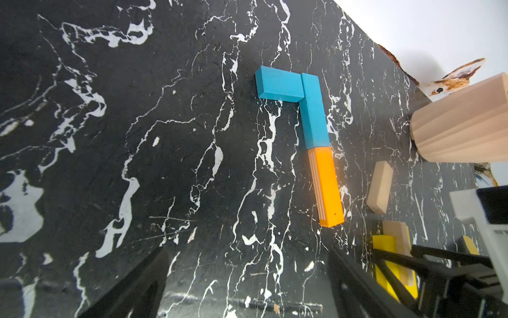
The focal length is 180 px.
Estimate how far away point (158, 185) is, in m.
0.144
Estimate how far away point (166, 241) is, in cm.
13.9
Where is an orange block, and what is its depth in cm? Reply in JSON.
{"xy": [327, 192], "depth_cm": 21.0}
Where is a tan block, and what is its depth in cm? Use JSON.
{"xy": [378, 197], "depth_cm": 25.4}
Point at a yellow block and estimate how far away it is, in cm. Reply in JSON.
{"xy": [383, 242], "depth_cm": 24.4}
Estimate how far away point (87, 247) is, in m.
0.118
